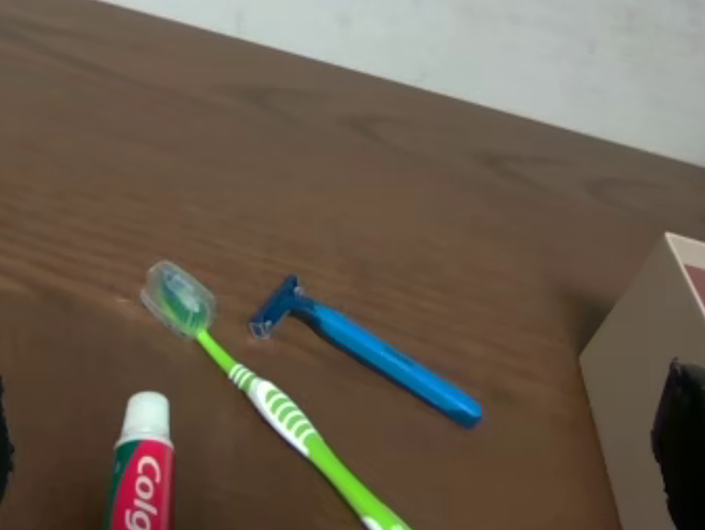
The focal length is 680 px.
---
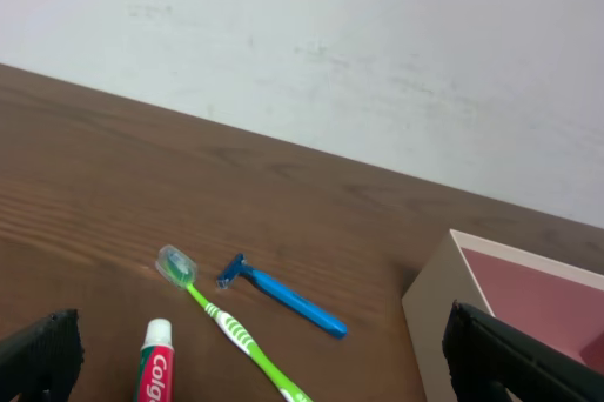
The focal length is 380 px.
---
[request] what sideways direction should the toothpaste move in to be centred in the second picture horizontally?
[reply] right
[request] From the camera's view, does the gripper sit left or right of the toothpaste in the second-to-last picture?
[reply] right
